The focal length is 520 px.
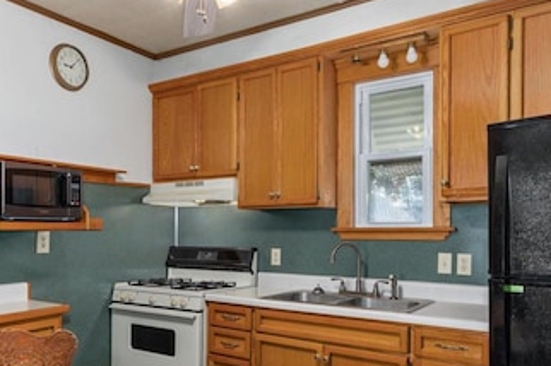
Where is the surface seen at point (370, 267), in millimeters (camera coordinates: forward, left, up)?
(3158, -550, -518)

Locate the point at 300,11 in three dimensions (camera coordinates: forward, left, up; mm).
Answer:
(3252, -123, 1007)

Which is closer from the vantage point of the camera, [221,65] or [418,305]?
[418,305]

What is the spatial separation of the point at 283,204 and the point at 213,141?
701 mm

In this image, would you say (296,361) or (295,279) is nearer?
(296,361)

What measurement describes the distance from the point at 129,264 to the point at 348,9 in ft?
7.13

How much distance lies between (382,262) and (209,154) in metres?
1.34

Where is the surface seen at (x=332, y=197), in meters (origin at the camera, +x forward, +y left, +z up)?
(3.22, -0.33, -0.10)

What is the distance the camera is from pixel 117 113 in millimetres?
3559

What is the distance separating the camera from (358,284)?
3.14 meters

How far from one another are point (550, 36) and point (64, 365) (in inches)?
98.9

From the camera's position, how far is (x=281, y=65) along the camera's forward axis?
3.33 meters

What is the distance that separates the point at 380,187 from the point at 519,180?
129cm

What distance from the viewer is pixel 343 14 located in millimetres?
3201

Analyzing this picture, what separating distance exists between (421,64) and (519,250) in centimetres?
146

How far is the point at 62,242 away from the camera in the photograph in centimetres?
310

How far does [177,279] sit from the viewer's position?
374 cm

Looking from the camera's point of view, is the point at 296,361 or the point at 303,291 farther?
the point at 303,291

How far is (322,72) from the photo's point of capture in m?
3.20

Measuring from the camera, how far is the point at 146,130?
3.81 meters

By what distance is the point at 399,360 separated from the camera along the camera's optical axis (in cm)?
243
